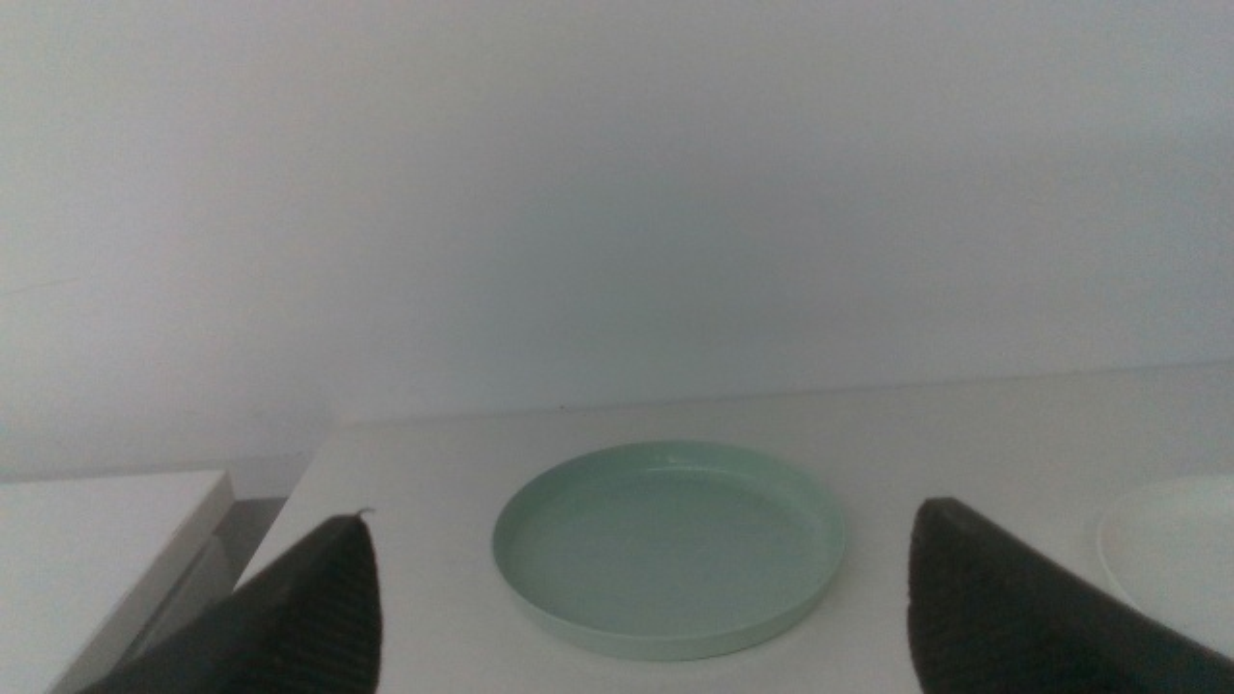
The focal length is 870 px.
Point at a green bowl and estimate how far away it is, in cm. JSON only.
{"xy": [670, 546], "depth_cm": 47.1}
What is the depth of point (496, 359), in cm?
63.7
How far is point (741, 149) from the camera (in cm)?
58.5
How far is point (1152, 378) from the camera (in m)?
0.633
